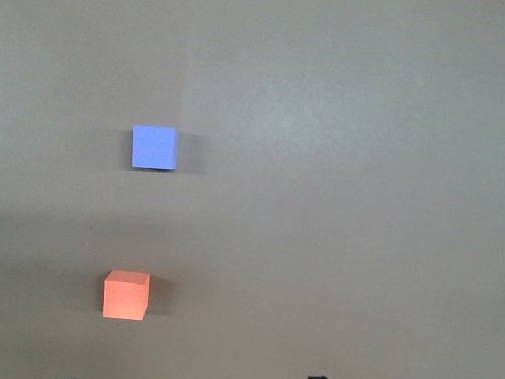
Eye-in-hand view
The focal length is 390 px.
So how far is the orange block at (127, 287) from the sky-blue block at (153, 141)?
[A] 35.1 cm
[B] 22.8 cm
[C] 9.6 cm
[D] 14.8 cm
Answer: B
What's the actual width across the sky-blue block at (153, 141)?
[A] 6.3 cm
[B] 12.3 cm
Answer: A
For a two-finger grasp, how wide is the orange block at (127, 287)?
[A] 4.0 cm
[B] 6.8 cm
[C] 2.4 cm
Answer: B
